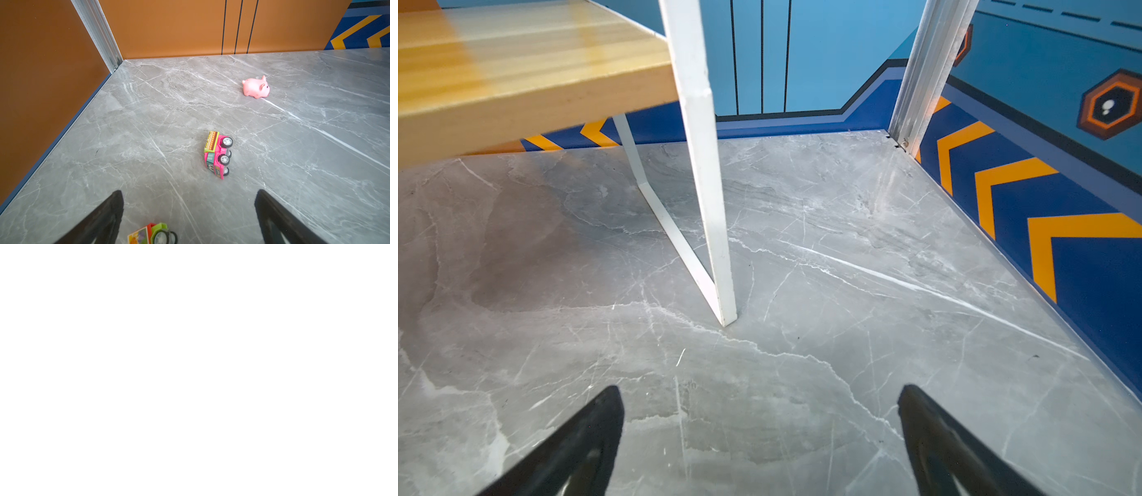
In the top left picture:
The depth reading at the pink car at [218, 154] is 0.160 m.
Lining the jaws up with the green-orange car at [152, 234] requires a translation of 0.031 m left and 0.047 m down.
